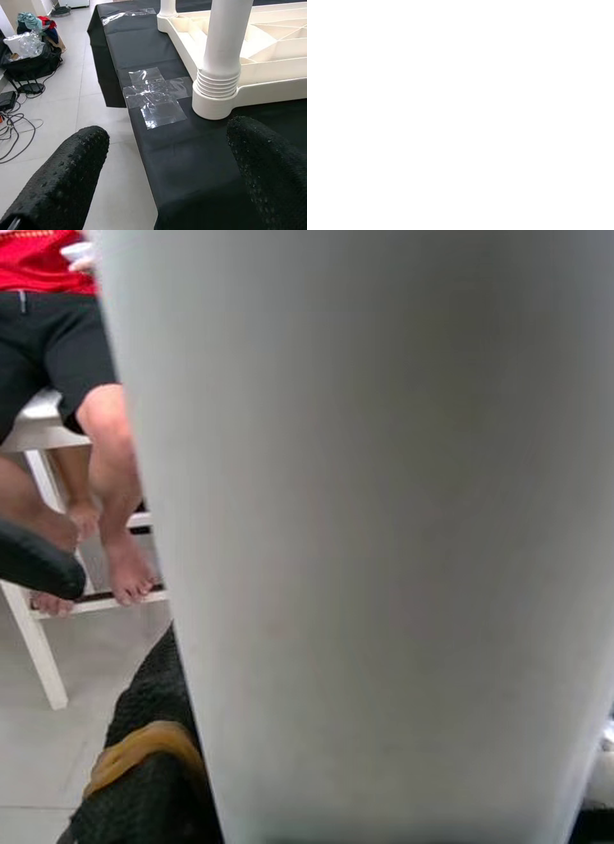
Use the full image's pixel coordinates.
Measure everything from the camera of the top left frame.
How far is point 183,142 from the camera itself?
0.23 meters

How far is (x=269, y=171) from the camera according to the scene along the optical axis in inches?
2.77

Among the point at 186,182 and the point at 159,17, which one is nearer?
the point at 186,182

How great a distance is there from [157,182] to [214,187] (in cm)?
5.7

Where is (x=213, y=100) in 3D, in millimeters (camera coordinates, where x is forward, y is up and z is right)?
(238, 17, 72)

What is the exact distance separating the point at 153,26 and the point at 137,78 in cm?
25.7

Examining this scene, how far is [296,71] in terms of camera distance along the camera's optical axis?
282mm

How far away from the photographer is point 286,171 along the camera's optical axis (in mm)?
63

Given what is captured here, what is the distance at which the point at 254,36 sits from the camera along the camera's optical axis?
0.41 m

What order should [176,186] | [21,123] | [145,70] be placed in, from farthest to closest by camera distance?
[21,123] > [145,70] > [176,186]

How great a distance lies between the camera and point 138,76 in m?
0.35

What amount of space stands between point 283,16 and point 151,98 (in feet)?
1.42

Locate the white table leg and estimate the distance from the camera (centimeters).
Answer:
[223,52], 20.9 centimeters

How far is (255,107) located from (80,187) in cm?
25.4

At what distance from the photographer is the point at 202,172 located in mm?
198

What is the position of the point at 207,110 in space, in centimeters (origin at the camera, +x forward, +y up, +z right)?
(25.0, 0.5, 6.8)

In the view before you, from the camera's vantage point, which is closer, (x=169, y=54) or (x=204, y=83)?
(x=204, y=83)

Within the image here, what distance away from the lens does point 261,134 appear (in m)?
0.08
